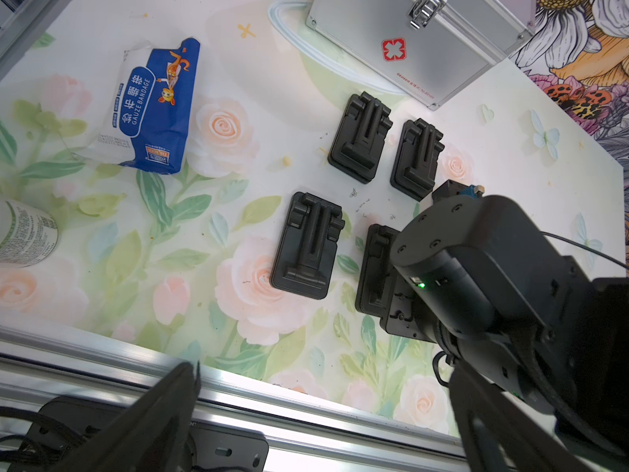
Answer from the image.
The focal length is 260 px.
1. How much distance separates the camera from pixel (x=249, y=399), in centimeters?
Close to 28.9 cm.
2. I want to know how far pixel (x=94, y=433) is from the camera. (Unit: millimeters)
236 mm or so.
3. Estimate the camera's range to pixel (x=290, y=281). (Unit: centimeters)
30.5 cm, roughly.
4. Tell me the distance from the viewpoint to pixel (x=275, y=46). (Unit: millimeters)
About 361 mm from the camera.
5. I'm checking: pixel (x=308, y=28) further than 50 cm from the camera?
No
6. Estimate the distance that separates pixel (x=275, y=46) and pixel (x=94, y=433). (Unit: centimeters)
Somewhere around 44.1 cm.
